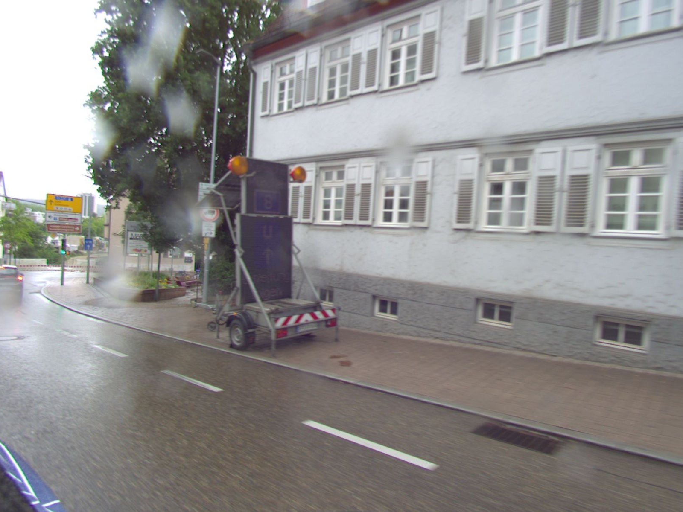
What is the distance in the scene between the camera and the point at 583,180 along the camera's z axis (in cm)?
665

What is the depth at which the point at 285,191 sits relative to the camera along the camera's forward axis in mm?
8623

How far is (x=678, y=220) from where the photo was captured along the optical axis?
19.2 feet

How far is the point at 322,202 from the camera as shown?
420 inches

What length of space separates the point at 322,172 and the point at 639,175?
6.68m

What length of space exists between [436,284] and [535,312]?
190 cm

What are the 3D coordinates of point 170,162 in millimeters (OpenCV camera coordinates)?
(-6574, -3511, 16633)

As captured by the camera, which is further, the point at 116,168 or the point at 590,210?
the point at 116,168

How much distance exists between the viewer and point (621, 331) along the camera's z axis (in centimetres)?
646

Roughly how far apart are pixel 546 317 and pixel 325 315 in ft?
12.7

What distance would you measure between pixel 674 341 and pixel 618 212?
199cm

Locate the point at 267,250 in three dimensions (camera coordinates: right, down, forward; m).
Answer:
(-1.45, -0.11, 8.43)

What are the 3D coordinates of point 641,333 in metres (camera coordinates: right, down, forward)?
(4.59, 1.15, 6.38)

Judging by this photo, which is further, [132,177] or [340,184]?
[132,177]

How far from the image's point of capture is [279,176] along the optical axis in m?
8.52

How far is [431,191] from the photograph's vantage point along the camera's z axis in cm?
842

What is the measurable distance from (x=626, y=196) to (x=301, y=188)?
7051 millimetres

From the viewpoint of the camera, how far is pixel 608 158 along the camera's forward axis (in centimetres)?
650

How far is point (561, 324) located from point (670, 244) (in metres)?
1.88

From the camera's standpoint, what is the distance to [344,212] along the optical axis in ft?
32.8

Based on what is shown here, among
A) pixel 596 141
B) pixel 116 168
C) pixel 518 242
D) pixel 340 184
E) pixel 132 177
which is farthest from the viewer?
pixel 116 168

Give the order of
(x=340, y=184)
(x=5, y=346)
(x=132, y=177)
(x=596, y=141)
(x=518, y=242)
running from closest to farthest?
(x=596, y=141)
(x=518, y=242)
(x=5, y=346)
(x=340, y=184)
(x=132, y=177)
